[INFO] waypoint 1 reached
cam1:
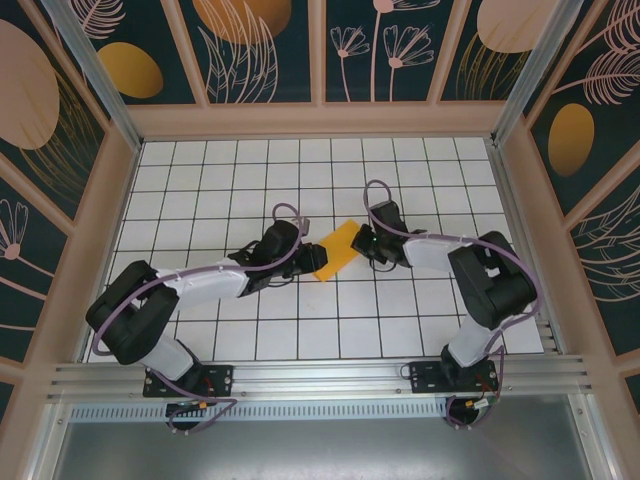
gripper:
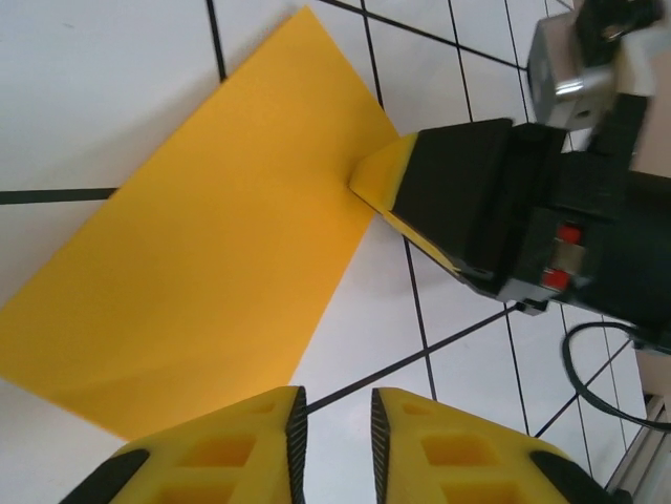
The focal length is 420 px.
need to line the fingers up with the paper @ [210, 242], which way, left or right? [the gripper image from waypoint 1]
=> left
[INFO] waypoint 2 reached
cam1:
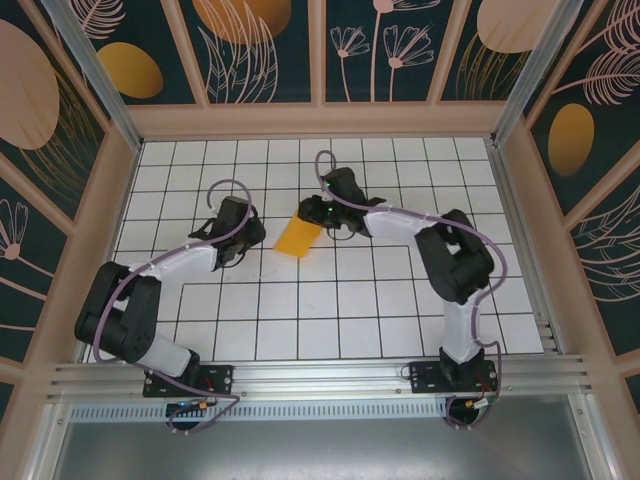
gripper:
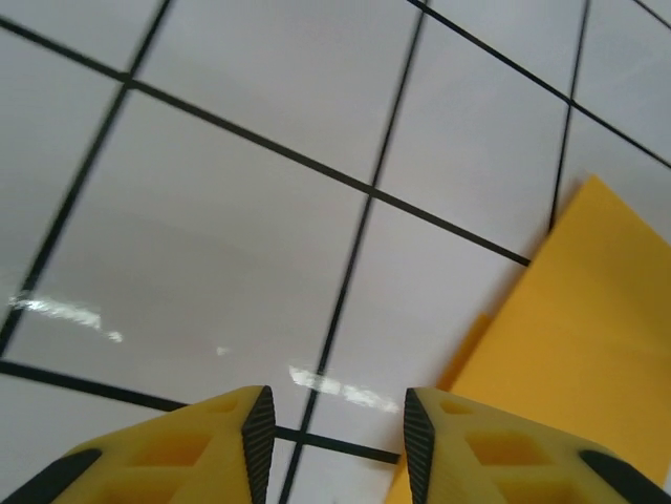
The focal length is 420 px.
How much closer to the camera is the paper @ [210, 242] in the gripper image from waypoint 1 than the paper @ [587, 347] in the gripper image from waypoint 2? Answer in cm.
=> 5.0
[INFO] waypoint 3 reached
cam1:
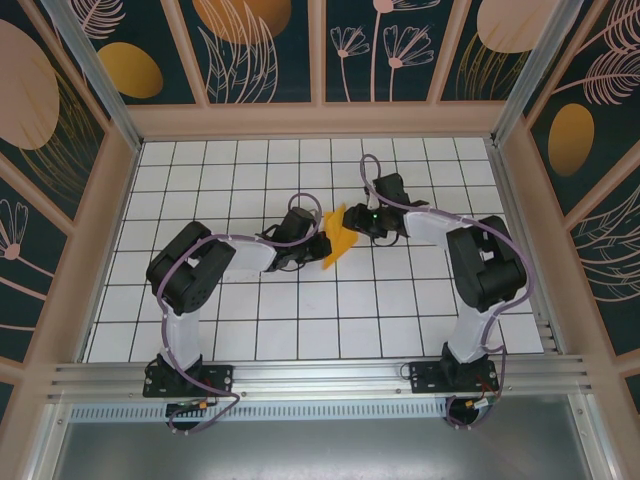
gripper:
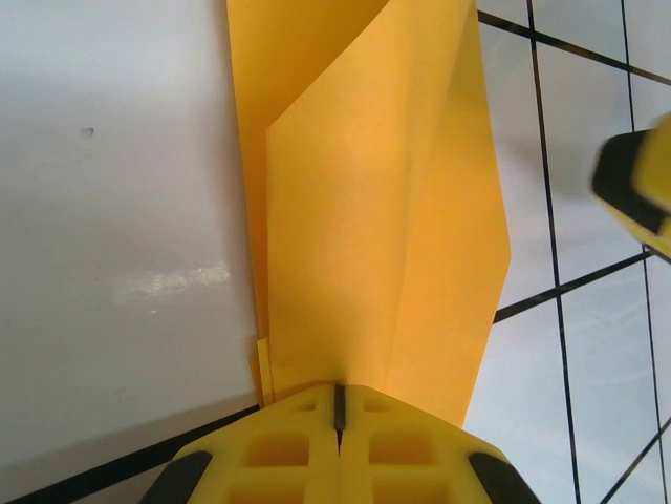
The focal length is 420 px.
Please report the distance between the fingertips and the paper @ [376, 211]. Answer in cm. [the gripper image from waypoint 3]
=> 4.4
